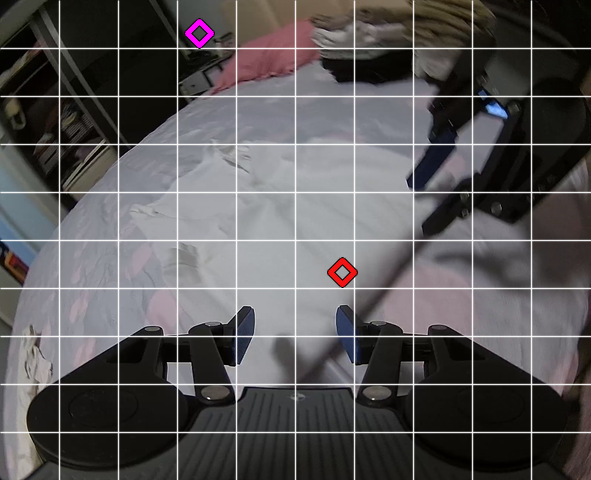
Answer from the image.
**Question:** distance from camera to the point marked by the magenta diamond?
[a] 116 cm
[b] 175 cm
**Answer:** b

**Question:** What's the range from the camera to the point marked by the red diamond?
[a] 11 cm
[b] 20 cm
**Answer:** b

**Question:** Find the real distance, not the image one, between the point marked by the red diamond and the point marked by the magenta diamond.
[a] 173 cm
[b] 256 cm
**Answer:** b

